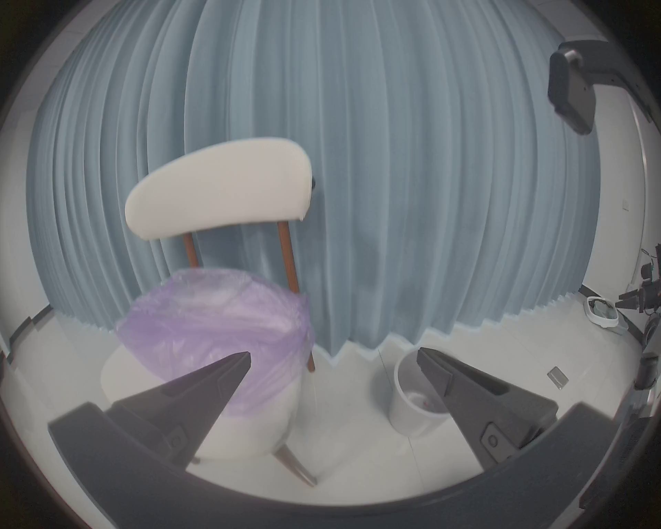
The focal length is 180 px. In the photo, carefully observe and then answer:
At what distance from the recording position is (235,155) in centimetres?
31.9

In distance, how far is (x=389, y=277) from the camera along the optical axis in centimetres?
62.3

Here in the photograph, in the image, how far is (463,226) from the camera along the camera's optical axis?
0.581m

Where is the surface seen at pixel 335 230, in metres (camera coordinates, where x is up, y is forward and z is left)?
(0.099, 0.506, -0.014)

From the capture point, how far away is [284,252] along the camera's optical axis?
43.1cm

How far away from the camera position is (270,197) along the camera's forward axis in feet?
1.114

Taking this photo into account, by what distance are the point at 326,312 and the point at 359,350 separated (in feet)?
0.919

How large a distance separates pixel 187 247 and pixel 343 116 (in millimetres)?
584

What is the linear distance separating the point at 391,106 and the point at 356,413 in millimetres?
985

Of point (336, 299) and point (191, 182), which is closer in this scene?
point (191, 182)

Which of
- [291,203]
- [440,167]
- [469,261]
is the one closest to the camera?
[291,203]

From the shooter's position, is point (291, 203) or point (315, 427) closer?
point (291, 203)

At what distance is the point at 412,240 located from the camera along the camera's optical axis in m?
0.595

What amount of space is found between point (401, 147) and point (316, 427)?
3.065ft

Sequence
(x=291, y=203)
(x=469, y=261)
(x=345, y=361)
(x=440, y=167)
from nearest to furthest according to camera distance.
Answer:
(x=291, y=203) → (x=440, y=167) → (x=469, y=261) → (x=345, y=361)

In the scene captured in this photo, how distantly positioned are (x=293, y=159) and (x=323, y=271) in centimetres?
31.9

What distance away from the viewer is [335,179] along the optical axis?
46.1 centimetres

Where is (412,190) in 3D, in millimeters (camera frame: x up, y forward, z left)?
(250, 545, -276)

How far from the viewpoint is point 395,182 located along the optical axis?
0.499 m

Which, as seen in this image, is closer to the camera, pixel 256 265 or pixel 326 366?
pixel 256 265

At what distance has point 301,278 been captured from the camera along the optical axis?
60.0cm

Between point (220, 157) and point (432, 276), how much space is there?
0.710 m

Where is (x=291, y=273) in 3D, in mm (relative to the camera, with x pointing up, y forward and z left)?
(-22, 445, 98)
